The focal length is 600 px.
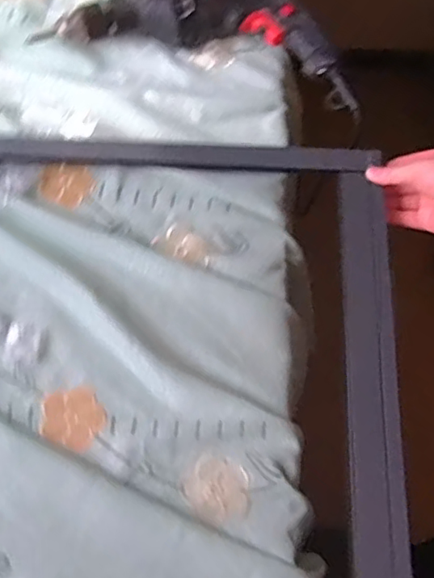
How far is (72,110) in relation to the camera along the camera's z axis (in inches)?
26.04

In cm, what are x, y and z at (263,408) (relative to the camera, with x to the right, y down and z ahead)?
(4.3, 11.0, 55.6)

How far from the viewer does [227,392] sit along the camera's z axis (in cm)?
56.0

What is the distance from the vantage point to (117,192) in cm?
63.8

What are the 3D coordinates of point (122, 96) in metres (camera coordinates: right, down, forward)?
(-0.107, -0.218, 0.663)

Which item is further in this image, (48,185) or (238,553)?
(48,185)

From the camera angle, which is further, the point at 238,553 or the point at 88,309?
the point at 88,309

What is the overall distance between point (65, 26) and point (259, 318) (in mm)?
389

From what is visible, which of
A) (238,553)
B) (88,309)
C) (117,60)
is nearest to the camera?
(238,553)

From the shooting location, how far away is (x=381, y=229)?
0.617 metres

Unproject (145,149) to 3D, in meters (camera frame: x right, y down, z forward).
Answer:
(-0.079, -0.153, 0.647)

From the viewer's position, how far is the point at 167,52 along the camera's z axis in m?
0.687

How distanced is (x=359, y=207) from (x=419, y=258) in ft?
0.502

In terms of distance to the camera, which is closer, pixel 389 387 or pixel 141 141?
pixel 389 387

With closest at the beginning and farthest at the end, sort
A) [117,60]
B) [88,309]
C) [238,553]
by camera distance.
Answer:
[238,553] < [88,309] < [117,60]

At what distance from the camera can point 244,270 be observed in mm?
601

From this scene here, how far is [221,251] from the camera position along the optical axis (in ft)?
2.031

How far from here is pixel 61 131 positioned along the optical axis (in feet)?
2.146

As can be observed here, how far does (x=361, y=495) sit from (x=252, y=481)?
9.8 centimetres

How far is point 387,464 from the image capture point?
1.800ft

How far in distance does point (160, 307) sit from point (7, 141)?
258 mm

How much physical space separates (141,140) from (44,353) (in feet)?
0.823

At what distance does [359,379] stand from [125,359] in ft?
0.742
